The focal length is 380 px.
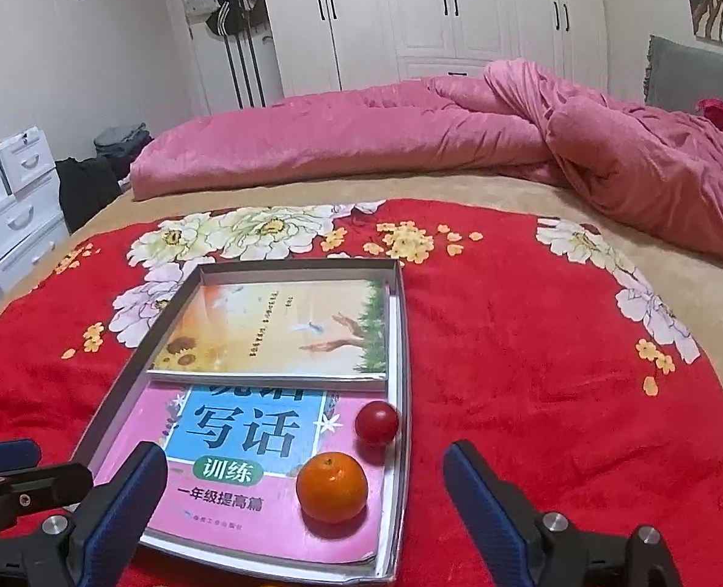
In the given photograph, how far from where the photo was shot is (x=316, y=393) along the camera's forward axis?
27.7cm

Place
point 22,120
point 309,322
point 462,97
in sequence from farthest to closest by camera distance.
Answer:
point 22,120 > point 462,97 > point 309,322

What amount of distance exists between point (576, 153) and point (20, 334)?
87.0 cm

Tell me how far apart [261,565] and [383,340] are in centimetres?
19.8

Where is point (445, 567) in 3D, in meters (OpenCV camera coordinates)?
(0.053, 0.147, 0.163)

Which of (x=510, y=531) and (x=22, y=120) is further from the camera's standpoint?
(x=22, y=120)

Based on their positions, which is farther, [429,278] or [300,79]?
[300,79]

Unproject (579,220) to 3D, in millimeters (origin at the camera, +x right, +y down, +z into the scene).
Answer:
(348, -124, 519)

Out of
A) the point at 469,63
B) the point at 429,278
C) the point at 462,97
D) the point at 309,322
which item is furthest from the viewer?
the point at 469,63

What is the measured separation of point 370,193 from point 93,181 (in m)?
1.408

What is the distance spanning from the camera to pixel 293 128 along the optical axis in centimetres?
73.9

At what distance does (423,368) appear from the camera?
11.44 inches

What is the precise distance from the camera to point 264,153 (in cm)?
70.3

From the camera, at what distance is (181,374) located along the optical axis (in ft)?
0.917

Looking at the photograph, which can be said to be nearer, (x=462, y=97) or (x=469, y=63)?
(x=462, y=97)

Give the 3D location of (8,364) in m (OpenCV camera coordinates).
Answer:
(-0.420, 0.070, 0.294)

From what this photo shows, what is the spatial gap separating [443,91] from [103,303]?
1.089m

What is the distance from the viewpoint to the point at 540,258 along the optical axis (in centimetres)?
39.3

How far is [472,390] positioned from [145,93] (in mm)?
3025

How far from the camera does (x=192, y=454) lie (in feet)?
0.747

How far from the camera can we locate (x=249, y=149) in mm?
714

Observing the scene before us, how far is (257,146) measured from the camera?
2.348 ft

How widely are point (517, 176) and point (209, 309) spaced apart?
2.087ft
